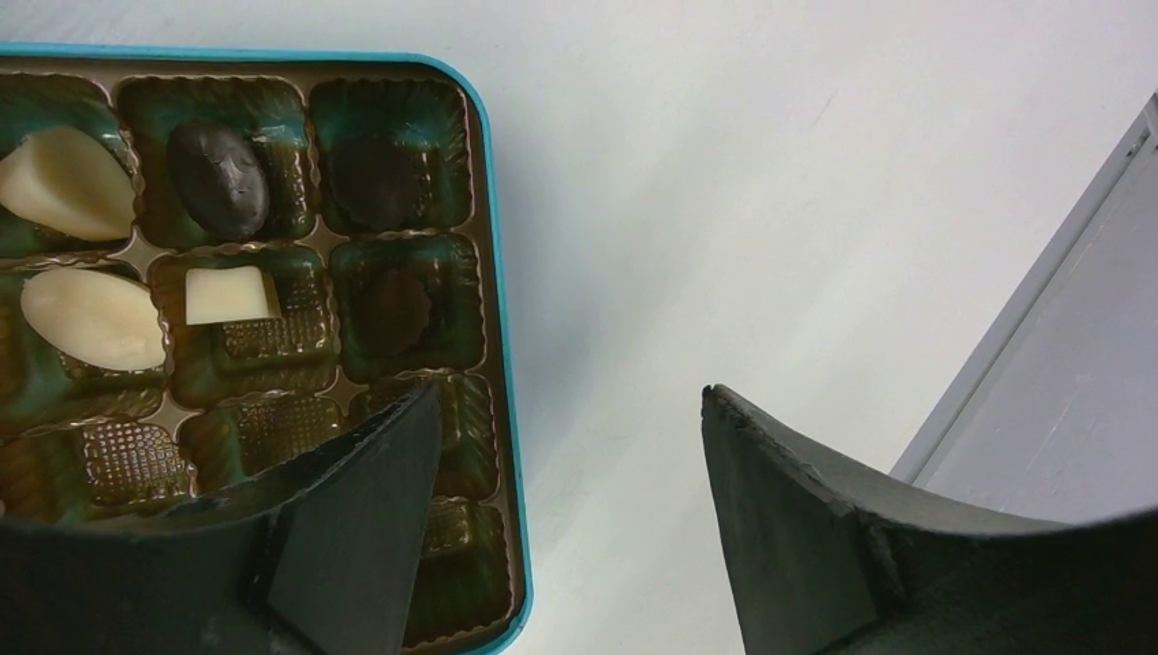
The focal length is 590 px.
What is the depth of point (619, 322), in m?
0.25
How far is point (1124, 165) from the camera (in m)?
0.39
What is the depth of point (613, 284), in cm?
24.8
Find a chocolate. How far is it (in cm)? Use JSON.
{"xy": [215, 169], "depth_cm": 16.7}
